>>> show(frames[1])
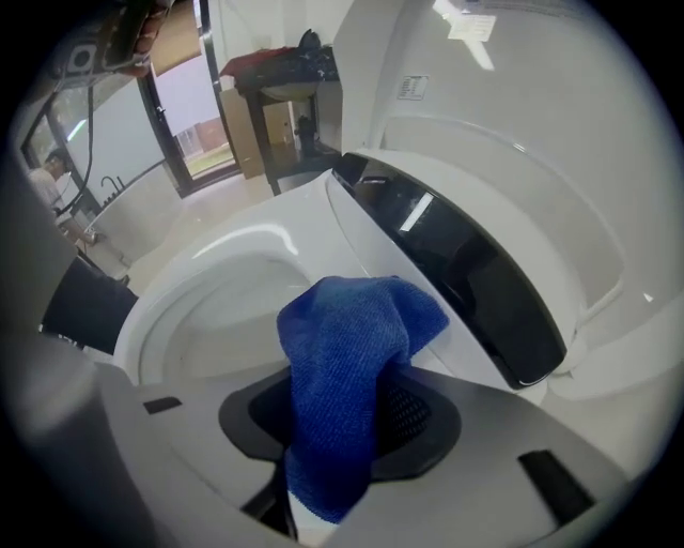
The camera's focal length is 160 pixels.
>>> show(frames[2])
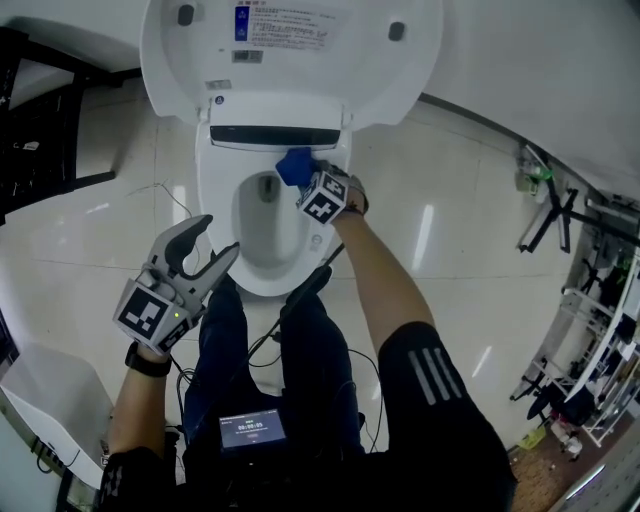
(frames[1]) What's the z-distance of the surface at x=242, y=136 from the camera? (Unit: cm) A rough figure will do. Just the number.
120
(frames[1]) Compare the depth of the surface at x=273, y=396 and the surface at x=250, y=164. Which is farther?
surface at x=250, y=164
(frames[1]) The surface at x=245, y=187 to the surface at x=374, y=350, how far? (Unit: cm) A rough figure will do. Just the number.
196
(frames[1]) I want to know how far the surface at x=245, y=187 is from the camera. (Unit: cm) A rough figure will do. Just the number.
144
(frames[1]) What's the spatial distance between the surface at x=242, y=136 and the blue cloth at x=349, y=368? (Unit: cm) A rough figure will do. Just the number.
211
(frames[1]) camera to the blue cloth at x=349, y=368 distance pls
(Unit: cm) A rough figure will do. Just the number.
7
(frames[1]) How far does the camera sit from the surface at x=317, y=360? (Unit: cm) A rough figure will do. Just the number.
7
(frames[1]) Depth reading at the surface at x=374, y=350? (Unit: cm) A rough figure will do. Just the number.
8
